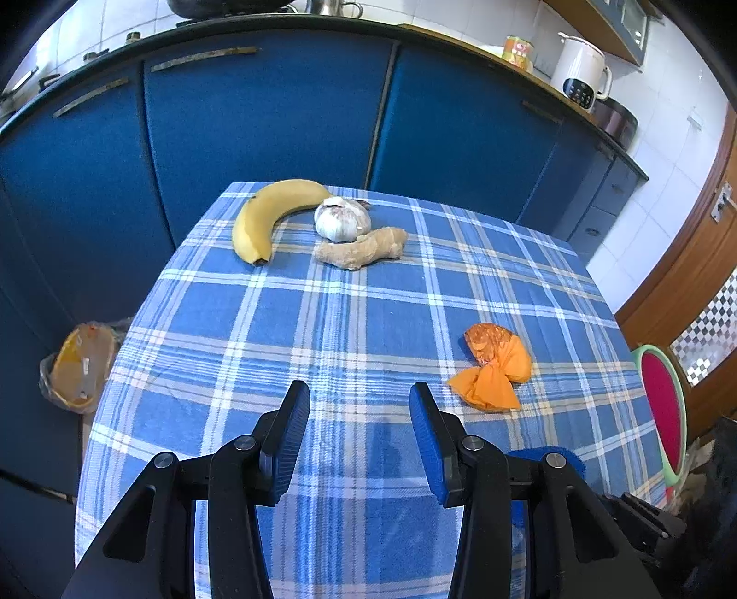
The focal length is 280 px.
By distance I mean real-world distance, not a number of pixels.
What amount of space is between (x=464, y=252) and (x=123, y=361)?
0.343 meters

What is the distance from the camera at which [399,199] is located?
0.351m

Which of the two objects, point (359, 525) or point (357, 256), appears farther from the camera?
point (357, 256)

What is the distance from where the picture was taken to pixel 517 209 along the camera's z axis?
0.661m

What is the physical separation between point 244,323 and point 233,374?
4.3 cm

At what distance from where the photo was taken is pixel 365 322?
21.7cm

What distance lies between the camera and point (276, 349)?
191 millimetres

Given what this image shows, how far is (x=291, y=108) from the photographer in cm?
33.9

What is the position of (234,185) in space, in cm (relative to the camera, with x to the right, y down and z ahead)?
(-17.5, -17.6, 33.3)

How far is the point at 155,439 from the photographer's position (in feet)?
0.430

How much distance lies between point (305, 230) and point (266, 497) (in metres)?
0.258

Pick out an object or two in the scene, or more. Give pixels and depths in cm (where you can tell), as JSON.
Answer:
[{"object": "banana", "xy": [272, 217], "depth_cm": 25.8}, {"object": "garlic bulb", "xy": [342, 220], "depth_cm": 25.4}, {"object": "white kettle", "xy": [581, 72]}, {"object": "bag-lined bin", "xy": [76, 364]}, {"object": "orange crumpled wrapper", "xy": [495, 369], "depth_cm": 18.9}]

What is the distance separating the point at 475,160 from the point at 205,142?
516 millimetres

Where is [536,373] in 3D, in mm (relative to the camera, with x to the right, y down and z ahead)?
(152, 51, 211)

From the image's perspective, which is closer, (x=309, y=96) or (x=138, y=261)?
(x=309, y=96)

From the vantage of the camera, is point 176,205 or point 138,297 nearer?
point 176,205

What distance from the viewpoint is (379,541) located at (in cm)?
12.1

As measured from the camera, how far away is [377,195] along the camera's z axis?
1.146 feet
